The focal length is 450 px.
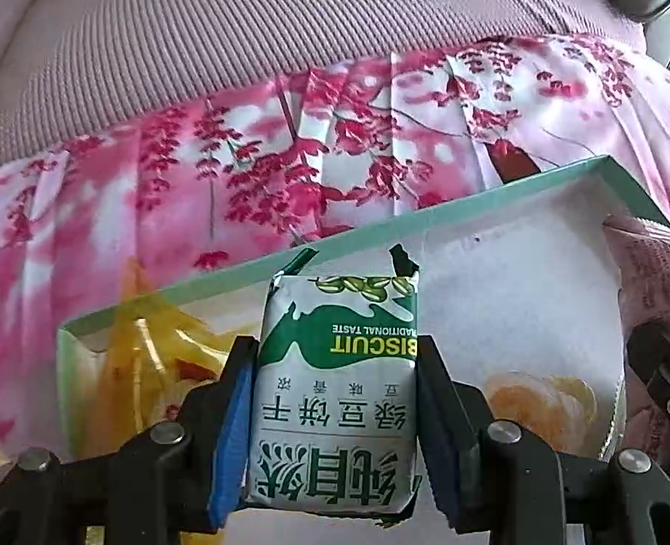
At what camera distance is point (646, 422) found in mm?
119

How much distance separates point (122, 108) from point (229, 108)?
0.295 feet

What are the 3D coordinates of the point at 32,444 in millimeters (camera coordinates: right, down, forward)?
(-137, 82, 161)

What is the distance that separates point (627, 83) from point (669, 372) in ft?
1.021

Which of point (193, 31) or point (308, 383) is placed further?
point (193, 31)

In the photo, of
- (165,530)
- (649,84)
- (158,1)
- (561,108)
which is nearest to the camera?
(165,530)

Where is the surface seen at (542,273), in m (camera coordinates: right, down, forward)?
(0.105, 0.002, 0.211)

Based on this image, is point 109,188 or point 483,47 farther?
point 483,47

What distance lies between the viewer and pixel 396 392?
0.102 m

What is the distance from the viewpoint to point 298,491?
0.305ft

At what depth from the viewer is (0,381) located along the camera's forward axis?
6.87 inches

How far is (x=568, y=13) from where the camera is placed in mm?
395

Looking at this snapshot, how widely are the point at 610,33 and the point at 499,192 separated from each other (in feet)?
1.315

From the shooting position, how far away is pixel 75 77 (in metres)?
0.305

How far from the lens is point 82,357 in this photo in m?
0.171

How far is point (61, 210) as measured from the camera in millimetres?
227

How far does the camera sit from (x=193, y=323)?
0.519 ft

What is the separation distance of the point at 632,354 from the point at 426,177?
148 millimetres

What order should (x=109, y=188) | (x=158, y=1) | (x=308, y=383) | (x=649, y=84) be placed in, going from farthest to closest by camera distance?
(x=158, y=1), (x=649, y=84), (x=109, y=188), (x=308, y=383)

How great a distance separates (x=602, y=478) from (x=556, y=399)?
68 millimetres

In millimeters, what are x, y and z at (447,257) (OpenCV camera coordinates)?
(55, -7, 215)

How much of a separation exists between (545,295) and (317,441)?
0.154m

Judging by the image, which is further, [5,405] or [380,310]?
[5,405]
